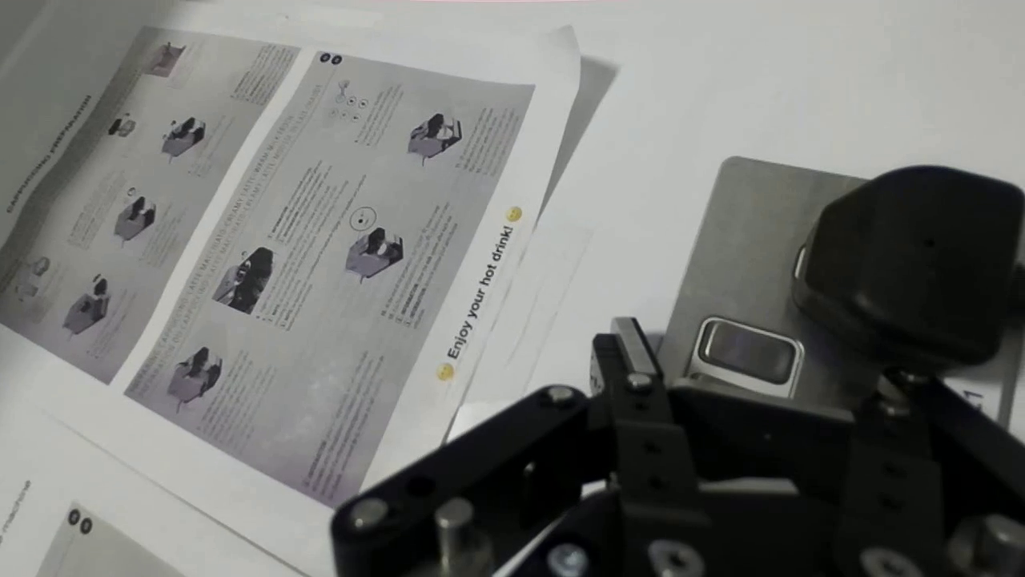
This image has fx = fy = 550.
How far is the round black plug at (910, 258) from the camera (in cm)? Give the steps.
Actual span: about 5.3 cm
Edge pixels: (884, 362), (934, 166)
Span in pixels = sqrt((934 - 884)^2 + (362 - 166)^2) = 202 px
Depth = focal length * actual span / span in pixels = 550 * 5.3 / 202 = 14.4 cm
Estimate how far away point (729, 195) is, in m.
0.185
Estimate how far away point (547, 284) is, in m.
0.192
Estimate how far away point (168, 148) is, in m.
0.270
